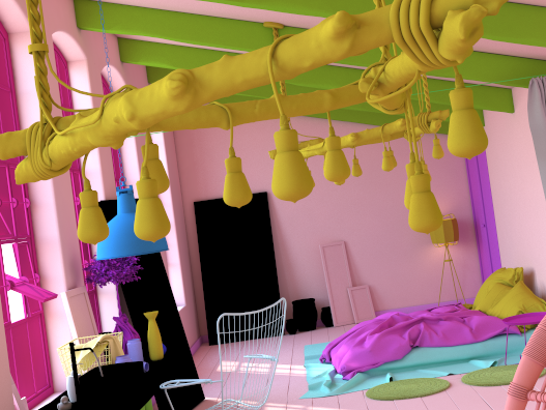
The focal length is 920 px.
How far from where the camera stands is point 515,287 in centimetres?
1036

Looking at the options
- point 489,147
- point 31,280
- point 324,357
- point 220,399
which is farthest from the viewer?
point 489,147

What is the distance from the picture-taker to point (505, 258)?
1230 cm

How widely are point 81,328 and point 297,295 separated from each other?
7.39 metres

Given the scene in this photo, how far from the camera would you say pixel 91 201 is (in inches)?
119

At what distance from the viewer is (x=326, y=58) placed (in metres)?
2.17

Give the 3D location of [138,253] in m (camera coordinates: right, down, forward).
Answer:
(-0.94, 0.34, 6.55)

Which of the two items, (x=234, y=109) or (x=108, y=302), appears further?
(x=108, y=302)

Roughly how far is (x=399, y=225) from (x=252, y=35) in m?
6.32

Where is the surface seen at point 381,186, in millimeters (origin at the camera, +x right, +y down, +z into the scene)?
(1710, -285, 14341)

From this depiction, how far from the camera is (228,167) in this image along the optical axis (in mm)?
3217

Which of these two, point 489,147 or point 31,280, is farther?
point 489,147

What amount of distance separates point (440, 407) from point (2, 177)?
13.3 feet

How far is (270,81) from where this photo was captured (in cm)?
222

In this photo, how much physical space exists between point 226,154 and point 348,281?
2.74 metres

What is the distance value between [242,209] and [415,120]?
6.99 meters

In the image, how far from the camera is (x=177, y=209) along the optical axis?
45.4 ft

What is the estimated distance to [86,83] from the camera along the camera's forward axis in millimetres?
9066

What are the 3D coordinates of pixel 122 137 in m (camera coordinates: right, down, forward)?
(-0.43, -0.20, 2.70)

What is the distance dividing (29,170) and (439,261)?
1166cm

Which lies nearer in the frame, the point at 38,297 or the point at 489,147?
the point at 38,297

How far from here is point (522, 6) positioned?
6617 mm

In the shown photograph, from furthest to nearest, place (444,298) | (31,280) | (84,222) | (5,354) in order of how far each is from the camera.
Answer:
(444,298), (31,280), (5,354), (84,222)
